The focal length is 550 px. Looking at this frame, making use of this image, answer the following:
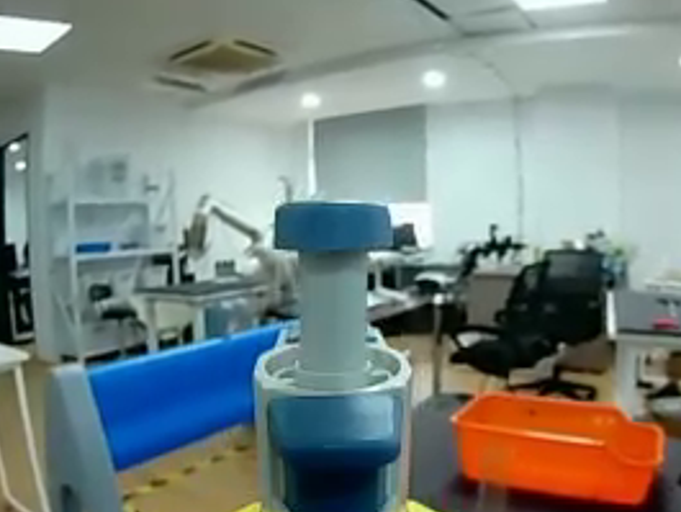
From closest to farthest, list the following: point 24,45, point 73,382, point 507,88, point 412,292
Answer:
point 73,382, point 412,292, point 24,45, point 507,88

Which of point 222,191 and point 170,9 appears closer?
point 170,9

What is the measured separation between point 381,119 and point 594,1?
3.406 meters

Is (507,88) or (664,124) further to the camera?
(507,88)

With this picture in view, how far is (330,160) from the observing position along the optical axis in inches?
258.17

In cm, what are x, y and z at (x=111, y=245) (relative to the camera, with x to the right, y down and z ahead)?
(-208.1, -12.0, 468.9)

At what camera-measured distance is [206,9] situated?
331.9 cm

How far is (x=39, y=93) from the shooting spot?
447.5 centimetres

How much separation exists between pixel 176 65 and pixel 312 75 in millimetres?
1221

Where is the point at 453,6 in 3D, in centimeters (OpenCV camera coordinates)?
(77.8, -173.3, 344.8)

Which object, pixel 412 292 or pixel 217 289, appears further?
pixel 217 289

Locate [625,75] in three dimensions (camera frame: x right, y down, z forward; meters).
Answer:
(2.638, -1.721, 4.405)

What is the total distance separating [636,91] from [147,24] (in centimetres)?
441.4

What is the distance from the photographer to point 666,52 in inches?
142.80

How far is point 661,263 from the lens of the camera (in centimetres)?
460.7

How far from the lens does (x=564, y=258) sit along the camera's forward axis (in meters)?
3.402

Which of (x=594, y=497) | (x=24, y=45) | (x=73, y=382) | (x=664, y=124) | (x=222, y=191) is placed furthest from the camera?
(x=222, y=191)

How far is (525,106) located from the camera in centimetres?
529.7

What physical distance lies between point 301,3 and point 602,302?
8.912 ft

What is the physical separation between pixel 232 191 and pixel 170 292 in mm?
2765

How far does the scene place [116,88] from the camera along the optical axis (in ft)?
16.088

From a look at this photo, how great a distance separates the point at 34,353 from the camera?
15.880ft

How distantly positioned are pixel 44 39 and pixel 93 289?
214.2 cm
